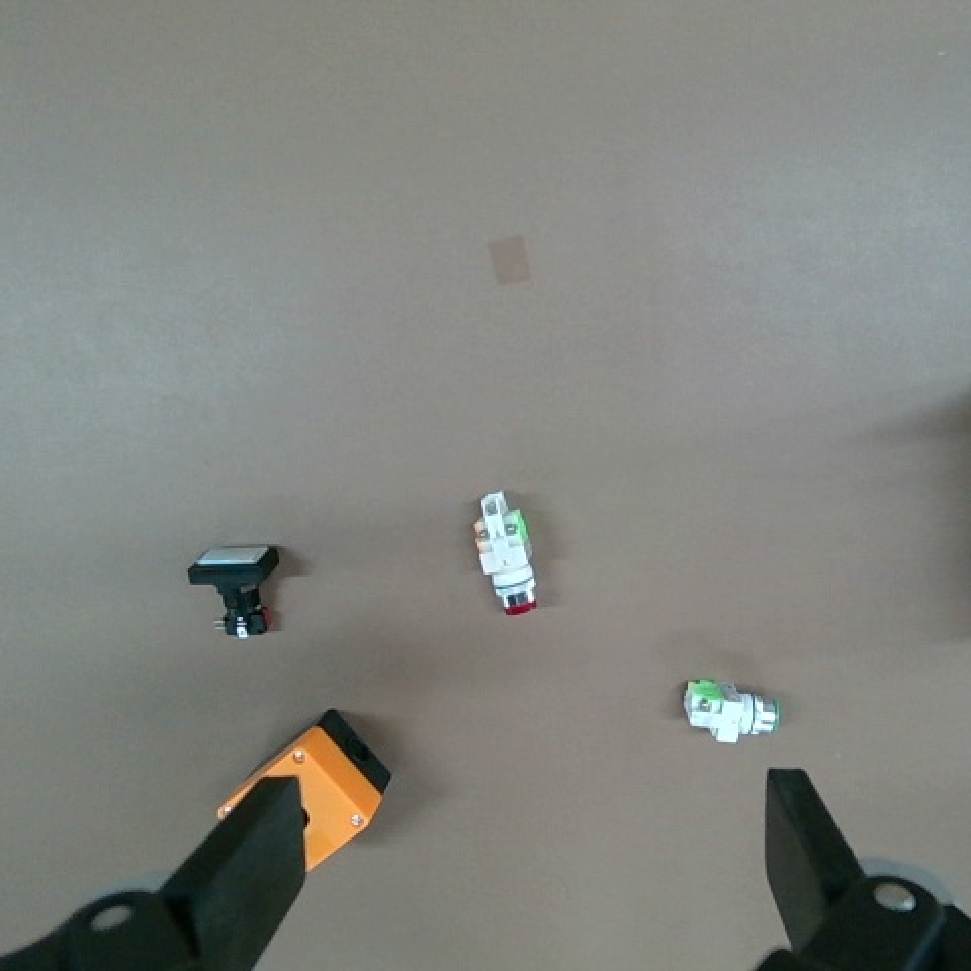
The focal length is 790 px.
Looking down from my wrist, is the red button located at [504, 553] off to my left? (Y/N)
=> Y
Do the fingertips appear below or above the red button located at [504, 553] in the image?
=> below
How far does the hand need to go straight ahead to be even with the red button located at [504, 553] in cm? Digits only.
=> 35.3
